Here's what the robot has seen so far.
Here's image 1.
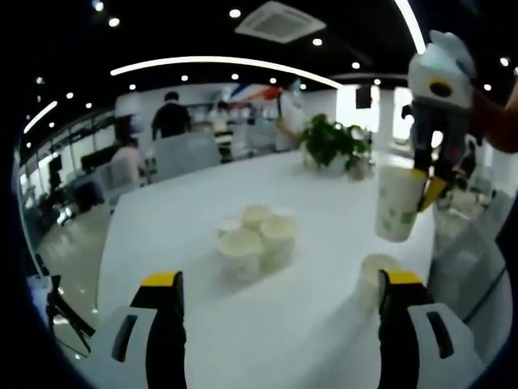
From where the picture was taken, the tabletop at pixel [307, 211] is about 53.3cm away.
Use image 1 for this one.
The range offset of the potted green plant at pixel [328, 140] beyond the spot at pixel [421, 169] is 60.2cm.
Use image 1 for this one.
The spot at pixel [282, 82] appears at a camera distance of 507.8cm.
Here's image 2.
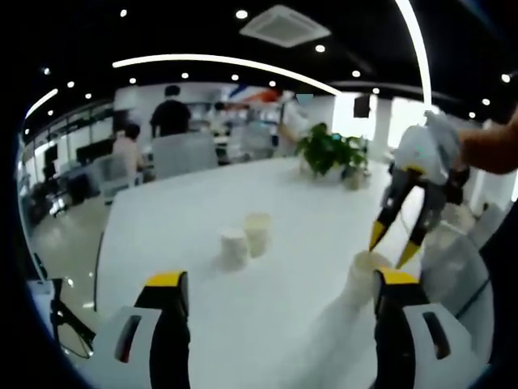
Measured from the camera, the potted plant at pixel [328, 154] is 80.9cm away.
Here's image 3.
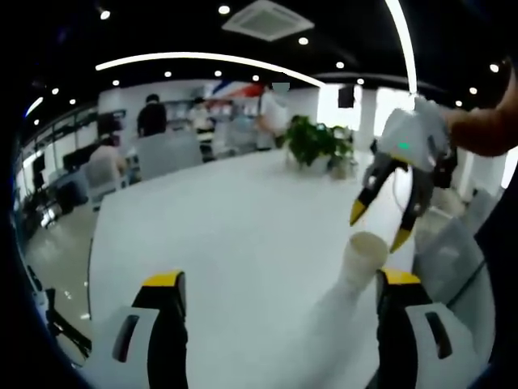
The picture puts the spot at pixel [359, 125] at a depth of 476.0cm.
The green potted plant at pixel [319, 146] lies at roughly 80.3cm from the camera.
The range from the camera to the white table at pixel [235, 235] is 43.4cm.
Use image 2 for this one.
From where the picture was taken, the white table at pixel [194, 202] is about 62.5cm away.
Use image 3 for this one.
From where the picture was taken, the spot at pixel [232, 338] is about 19.6cm away.
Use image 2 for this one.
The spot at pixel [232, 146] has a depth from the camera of 264.4cm.
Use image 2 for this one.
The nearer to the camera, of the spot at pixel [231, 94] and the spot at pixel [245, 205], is the spot at pixel [245, 205].
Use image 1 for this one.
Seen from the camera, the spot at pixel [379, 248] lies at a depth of 35.7cm.
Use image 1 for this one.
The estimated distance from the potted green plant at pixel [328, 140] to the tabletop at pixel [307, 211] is 40.2cm.
